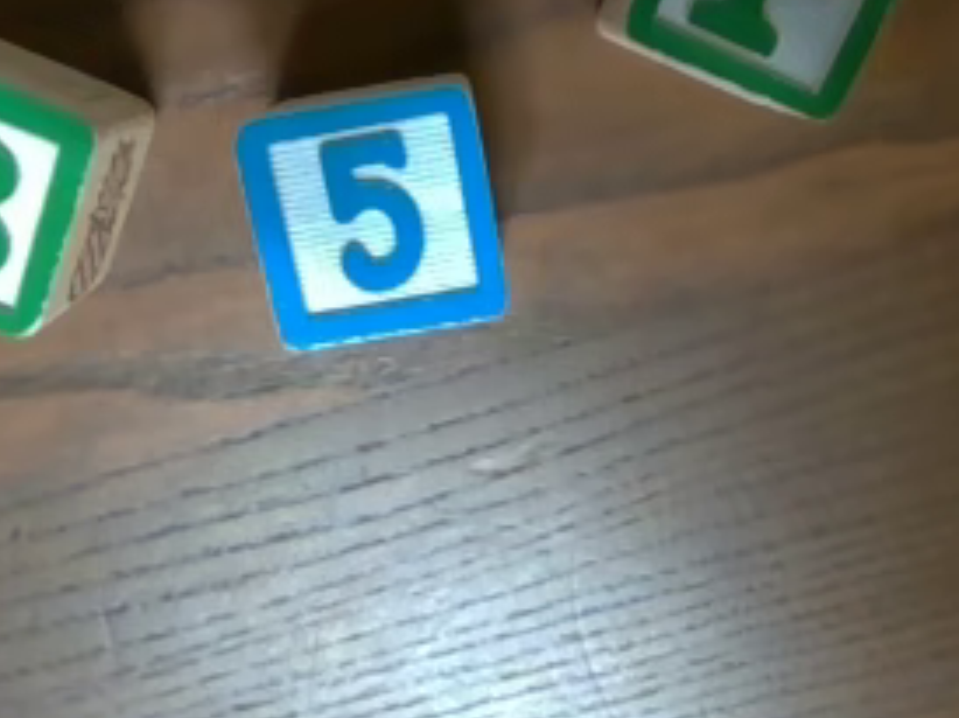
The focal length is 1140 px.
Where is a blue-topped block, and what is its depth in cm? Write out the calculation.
Location: (362, 162)
Edge pixels: (351, 94), (391, 332)
Size in pixels = √((391 - 351)² + (332 - 94)²) = 241 px
Real size ≈ 3.0 cm
Depth = focal length × real size / size in pixels = 1140 × 3.0 / 241 = 14.2 cm
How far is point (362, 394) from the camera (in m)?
0.182
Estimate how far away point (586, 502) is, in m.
0.191
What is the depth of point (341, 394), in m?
0.181
